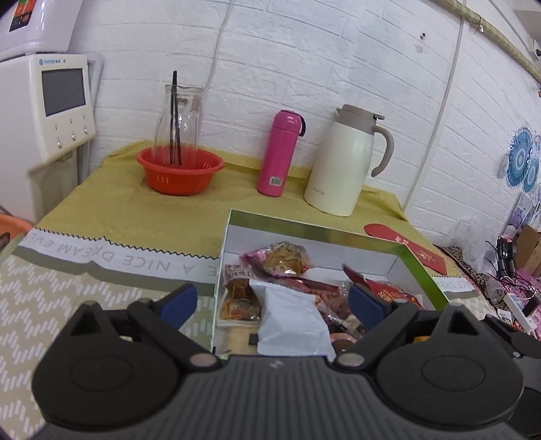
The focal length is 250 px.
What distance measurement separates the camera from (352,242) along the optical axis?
355 millimetres

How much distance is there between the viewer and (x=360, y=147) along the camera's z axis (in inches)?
20.69

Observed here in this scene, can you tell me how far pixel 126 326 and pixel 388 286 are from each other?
1.028ft

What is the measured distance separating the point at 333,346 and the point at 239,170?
49.2 centimetres

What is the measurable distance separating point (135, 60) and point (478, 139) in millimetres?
1124

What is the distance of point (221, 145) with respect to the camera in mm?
586

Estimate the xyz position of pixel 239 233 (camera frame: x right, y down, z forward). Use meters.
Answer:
(-0.052, 0.010, 0.331)

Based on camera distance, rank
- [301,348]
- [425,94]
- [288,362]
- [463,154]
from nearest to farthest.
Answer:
[288,362]
[301,348]
[425,94]
[463,154]

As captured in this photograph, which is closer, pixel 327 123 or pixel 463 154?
pixel 327 123

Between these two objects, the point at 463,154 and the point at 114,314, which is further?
the point at 463,154

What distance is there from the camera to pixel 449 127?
25.40 inches

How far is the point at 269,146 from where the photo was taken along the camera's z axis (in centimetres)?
54.6

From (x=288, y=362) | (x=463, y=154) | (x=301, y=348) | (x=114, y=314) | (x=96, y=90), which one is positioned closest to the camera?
(x=288, y=362)

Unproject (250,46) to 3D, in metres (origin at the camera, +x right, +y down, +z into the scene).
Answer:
(-0.065, -0.412, 0.473)

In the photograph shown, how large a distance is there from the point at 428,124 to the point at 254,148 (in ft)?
1.771

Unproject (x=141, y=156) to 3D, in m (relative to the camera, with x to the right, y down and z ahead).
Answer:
(-0.271, -0.136, 0.432)

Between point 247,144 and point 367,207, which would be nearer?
point 247,144

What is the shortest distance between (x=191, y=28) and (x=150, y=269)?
1.728ft

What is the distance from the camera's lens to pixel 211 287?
28.0 centimetres

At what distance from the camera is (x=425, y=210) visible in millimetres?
796

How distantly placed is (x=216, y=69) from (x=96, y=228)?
0.428 metres

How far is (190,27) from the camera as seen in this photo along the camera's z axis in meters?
0.418

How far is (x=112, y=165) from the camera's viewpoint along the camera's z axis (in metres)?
0.493
